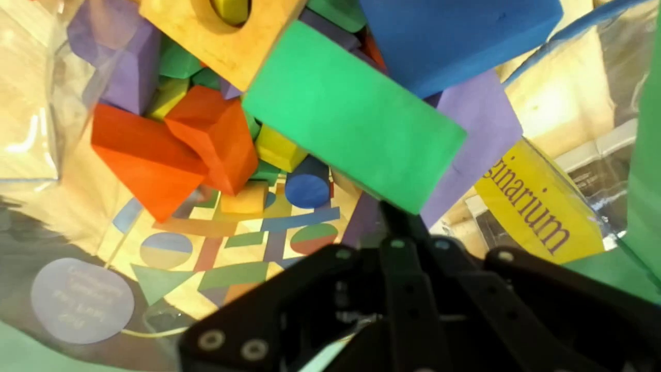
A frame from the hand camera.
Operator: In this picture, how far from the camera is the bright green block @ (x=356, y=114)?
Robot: approx. 5.7 in
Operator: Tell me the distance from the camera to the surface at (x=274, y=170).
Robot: approx. 12.6 in
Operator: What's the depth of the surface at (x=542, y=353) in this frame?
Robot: approx. 2.9 in
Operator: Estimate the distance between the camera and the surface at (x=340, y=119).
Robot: approx. 5.7 in
